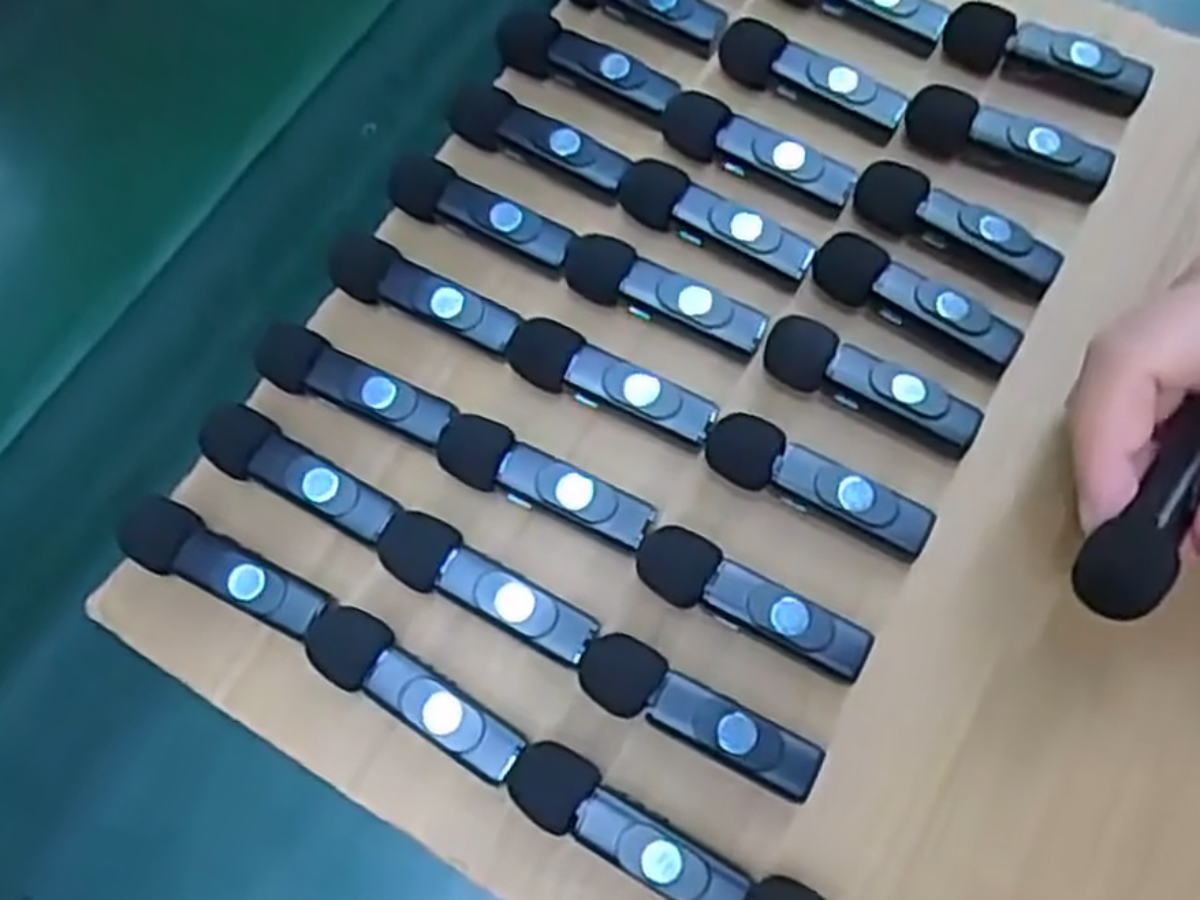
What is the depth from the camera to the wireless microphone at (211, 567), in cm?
28.5
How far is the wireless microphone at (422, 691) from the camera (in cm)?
27.0
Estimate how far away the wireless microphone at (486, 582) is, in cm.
28.0
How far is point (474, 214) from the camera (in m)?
0.318
